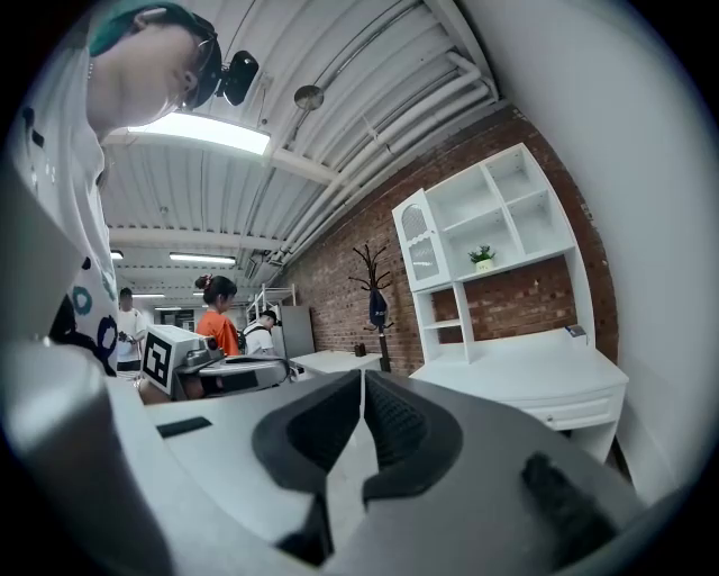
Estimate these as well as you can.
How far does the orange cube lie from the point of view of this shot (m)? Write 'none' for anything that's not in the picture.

none

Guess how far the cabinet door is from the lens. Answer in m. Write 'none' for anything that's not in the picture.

1.12m

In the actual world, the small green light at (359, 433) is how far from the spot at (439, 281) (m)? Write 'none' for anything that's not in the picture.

none

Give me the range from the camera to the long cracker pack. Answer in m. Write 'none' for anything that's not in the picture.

none

